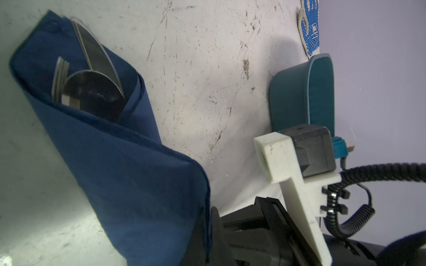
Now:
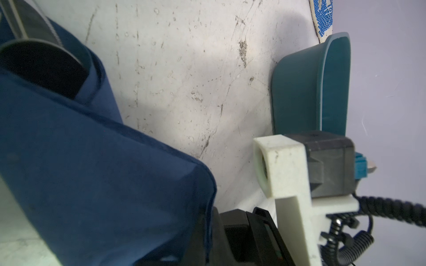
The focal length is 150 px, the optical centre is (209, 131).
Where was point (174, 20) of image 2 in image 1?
[199, 45]
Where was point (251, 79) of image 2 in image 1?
[252, 88]
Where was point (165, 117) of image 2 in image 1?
[191, 113]
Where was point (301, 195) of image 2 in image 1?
moved
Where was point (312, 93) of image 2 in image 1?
[300, 99]
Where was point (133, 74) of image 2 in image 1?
[172, 82]
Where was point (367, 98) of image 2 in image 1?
[354, 108]
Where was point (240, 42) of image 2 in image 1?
[244, 60]
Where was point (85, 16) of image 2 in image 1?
[148, 44]
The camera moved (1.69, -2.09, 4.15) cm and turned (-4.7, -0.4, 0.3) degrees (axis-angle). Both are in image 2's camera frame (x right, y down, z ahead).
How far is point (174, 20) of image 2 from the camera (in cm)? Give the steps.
In image 1: (199, 45)
Lens distortion: small, but non-square pixels can throw off triangulation
Depth by eye ≈ 11.9 cm
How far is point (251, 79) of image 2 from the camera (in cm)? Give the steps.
In image 1: (252, 88)
Lens distortion: small
Without the rotation = (252, 88) rotated by (4.7, 0.4, -0.3) degrees = (254, 74)
Shift in y = 74 − 79 = -5 px, too small to triangulate
Depth by eye ≈ 19.0 cm
